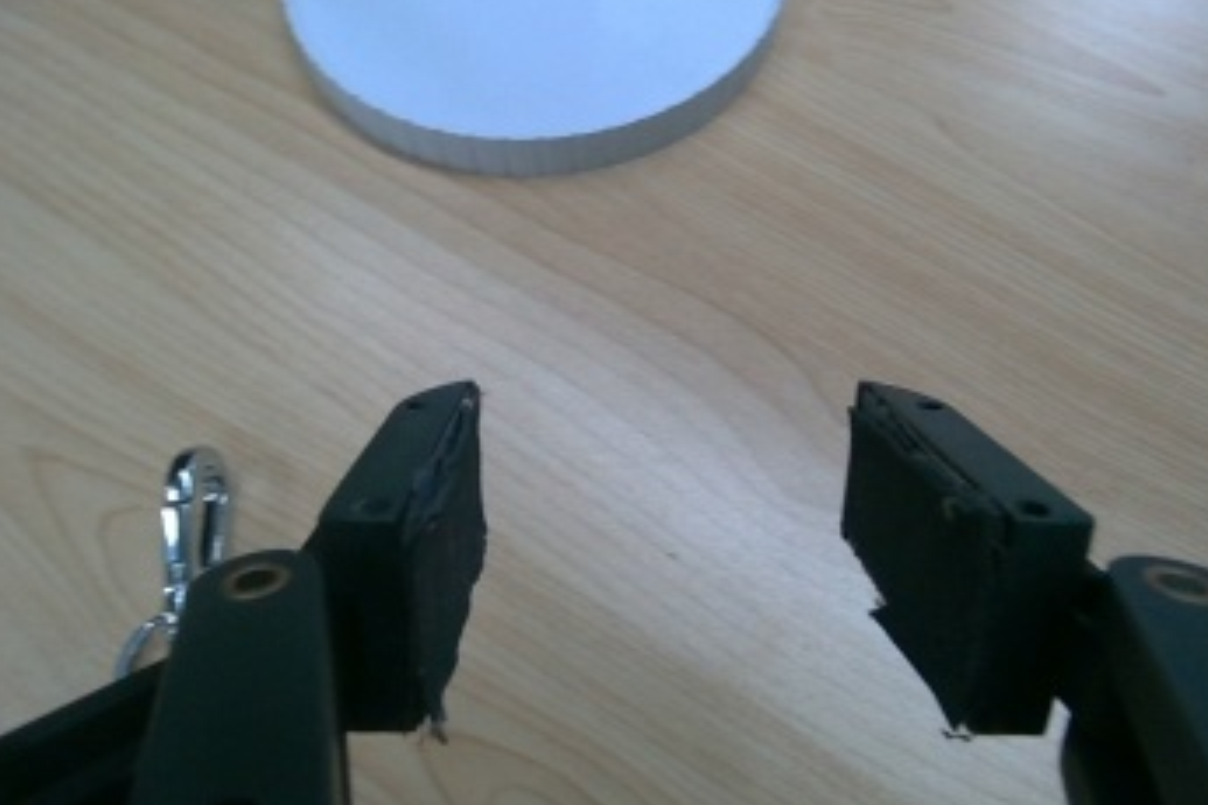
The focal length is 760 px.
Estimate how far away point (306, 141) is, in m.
0.24
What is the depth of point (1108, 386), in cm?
20.2
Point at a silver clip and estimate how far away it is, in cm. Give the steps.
Pixel: (197, 488)
Edge pixels: (163, 638), (213, 449)
Apparent size = sqrt((213 - 163)^2 + (638 - 449)^2) = 196 px
Real size ≈ 4.6 cm
Distance from the camera = focal length * real size / apparent size = 760 * 4.6 / 196 = 17.8 cm
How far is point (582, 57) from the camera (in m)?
0.23
